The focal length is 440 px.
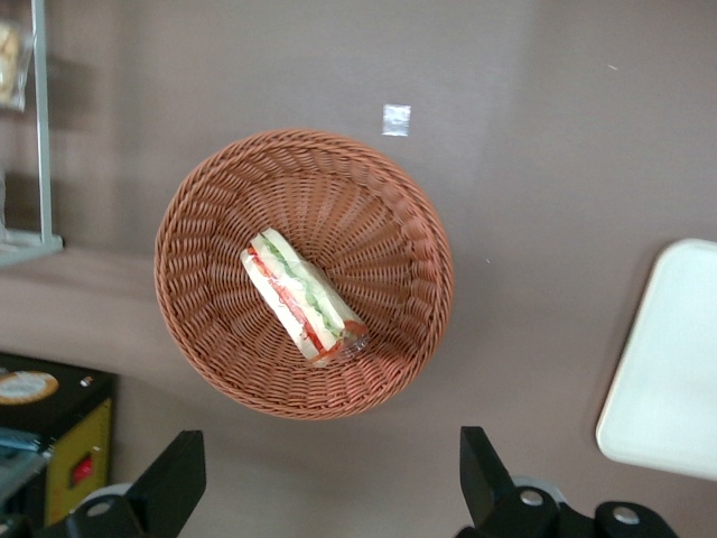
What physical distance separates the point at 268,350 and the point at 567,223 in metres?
0.353

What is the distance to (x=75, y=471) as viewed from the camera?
455 mm

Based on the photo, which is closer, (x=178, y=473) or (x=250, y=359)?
(x=178, y=473)

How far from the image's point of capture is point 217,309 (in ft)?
1.578

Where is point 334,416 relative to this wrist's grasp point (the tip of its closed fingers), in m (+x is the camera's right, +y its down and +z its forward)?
(-0.017, 0.096, 0.295)

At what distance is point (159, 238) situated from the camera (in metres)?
0.422

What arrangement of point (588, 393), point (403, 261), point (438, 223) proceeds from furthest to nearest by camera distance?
point (588, 393) > point (403, 261) > point (438, 223)

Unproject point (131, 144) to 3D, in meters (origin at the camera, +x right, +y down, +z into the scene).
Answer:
(-0.242, -0.138, 0.454)

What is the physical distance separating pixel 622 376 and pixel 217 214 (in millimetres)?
479

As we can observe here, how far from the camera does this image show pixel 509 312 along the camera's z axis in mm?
482

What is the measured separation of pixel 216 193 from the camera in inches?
16.89

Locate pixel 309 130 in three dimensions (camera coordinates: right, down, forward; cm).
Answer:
(-4.7, -13.0, 39.0)

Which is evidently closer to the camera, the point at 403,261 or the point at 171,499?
the point at 171,499

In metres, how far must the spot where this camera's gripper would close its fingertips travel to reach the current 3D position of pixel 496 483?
0.070

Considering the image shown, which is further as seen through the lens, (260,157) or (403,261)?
(403,261)

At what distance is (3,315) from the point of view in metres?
0.505

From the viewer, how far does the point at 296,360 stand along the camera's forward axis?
49.1 cm

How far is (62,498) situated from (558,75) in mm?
654

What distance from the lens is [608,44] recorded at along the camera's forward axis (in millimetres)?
418

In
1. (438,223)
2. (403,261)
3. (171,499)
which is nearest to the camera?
(171,499)

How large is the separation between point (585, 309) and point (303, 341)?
0.316m

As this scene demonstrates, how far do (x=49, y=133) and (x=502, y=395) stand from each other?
0.573m

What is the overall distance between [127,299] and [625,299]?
1.833 ft

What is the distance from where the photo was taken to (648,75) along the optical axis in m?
0.423

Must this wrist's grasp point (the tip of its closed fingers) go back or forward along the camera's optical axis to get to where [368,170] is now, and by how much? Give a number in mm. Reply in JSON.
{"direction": "forward", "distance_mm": 247}

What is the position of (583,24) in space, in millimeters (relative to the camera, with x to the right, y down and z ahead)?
(213, -242, 415)

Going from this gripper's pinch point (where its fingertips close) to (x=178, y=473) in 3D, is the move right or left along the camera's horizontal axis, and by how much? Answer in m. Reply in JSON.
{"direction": "left", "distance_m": 0.041}
